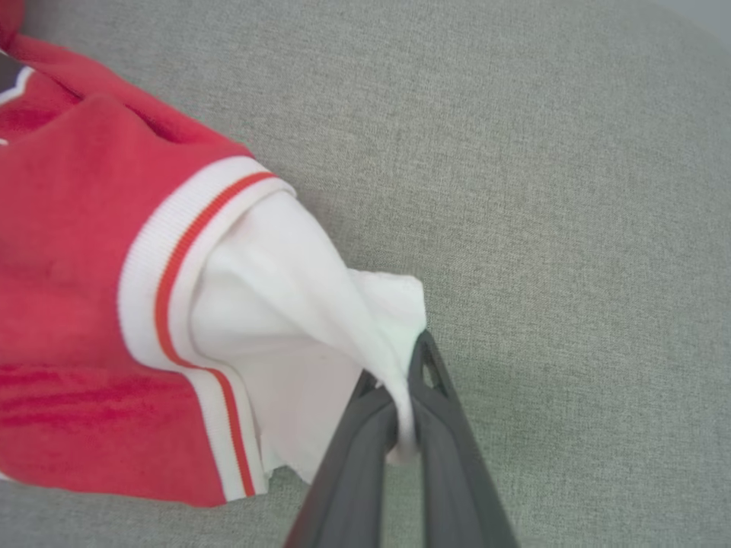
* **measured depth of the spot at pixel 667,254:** 7 in.
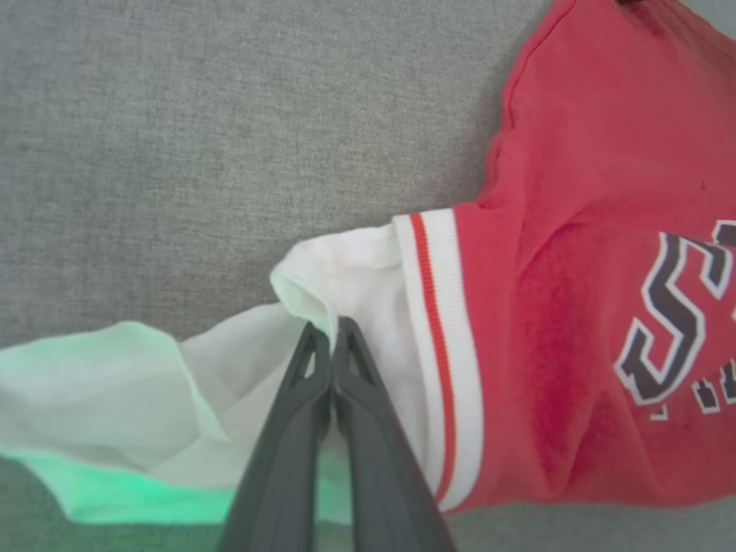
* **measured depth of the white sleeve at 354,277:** 4 in.
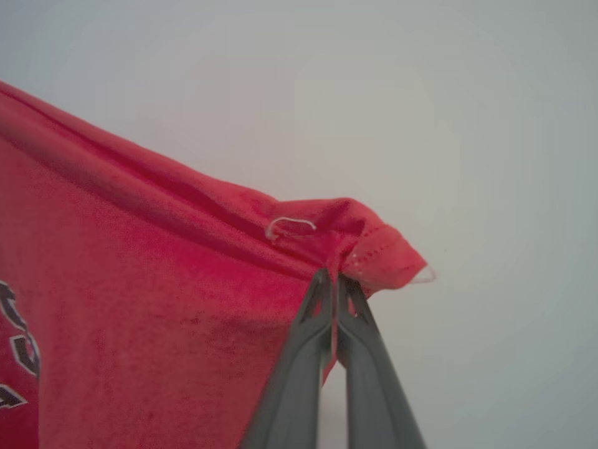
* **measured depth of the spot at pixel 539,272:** 8 in.
